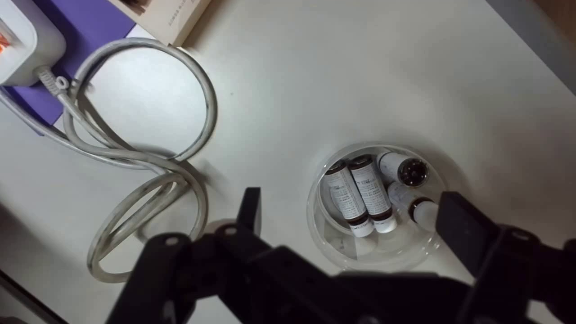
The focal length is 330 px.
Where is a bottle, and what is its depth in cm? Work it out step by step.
Position in the image: (361, 165)
Endpoints: (357, 157), (390, 231)
Span in the image = sqrt((390 - 357)^2 + (231 - 157)^2) = 81 px
Actual span: about 8.3 cm
Depth = focal length * actual span / span in the image = 330 * 8.3 / 81 = 33.8 cm
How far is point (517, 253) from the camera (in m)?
0.100
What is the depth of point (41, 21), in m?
0.305
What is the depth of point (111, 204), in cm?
36.6
